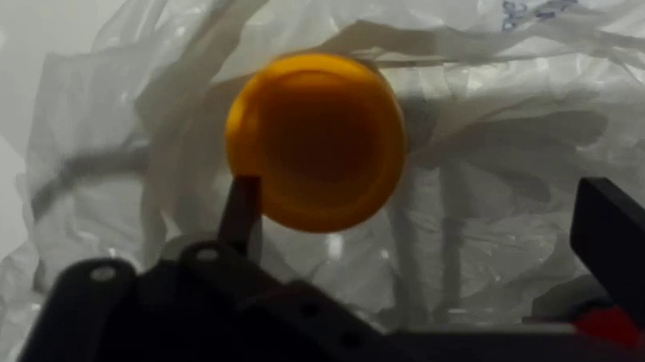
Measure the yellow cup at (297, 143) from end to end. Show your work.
Real size ≈ 4.9 cm
Opposite edges: (224, 143), (406, 143)
Apparent size = 406 - 224 = 182 px
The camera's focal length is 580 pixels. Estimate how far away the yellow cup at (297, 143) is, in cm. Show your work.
Distance = focal length * real size / apparent size = 580 * 4.9 / 182 = 15.6 cm
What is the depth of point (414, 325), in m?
0.212
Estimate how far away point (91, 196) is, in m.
0.141
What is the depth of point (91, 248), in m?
0.147
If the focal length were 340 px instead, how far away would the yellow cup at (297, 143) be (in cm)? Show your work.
Distance = focal length * real size / apparent size = 340 * 4.9 / 182 = 9.2 cm
